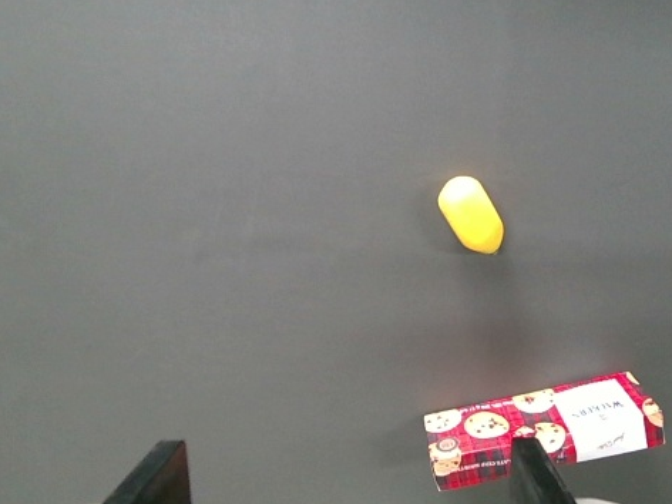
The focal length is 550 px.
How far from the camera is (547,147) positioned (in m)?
0.553

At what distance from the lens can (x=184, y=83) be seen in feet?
1.875

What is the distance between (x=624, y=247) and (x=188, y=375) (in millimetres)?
501

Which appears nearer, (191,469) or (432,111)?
(432,111)

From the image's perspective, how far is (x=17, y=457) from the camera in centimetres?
67.5

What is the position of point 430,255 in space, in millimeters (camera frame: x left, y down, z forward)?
(-102, 4, 588)

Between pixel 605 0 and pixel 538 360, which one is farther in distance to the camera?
pixel 538 360

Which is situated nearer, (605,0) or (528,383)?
(605,0)

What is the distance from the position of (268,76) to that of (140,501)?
1.644 feet

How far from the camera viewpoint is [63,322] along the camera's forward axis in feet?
2.084

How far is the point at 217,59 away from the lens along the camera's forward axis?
56.3 cm

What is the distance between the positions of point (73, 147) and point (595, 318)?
1.918ft

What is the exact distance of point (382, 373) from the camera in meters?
0.617

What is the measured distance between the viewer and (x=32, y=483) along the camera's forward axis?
0.682 meters

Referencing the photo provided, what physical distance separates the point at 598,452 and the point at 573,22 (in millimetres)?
429

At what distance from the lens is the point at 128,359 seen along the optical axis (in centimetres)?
64.0

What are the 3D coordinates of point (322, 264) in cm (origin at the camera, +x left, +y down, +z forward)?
(1.3, 1.3, 59.9)

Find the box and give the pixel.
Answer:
[543,429]
